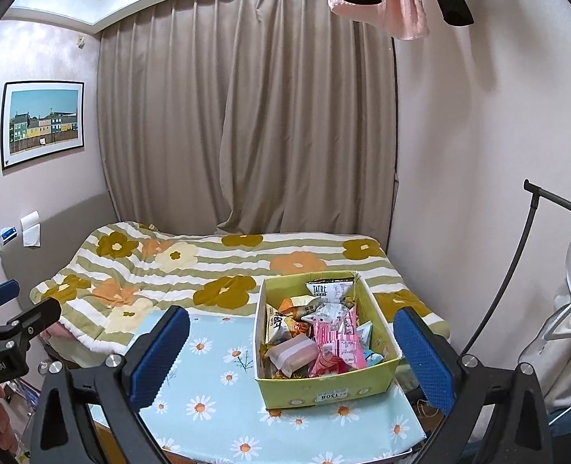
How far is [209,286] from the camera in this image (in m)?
1.095

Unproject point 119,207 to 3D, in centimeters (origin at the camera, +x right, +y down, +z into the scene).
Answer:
(-137.1, -21.3, 163.9)

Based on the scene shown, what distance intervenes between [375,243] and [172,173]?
59.51 inches

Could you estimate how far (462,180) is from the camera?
78.3 cm

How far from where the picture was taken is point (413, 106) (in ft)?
3.648

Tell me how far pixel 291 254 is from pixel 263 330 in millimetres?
892

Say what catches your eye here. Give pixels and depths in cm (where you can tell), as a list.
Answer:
- light-blue daisy cloth (210, 407): 37.5 cm
- pink pack (345, 348): 36.9 cm
- black clothes rack (514, 265)
- black-and-white bag (329, 292): 55.6 cm
- striped flower blanket (210, 270): 123.4 cm
- yellow-green cardboard box (324, 392): 34.6 cm

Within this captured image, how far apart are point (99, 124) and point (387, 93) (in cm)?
209.7

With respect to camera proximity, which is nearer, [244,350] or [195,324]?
[244,350]

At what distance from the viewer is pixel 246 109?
1386 mm

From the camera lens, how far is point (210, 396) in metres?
0.403

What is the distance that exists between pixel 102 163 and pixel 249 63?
4.386 ft

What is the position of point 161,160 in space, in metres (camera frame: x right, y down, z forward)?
(-0.934, -0.545, 1.589)

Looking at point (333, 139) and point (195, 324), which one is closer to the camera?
point (195, 324)

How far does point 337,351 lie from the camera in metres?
0.368

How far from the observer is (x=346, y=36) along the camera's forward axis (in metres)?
1.166

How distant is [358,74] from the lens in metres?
1.286
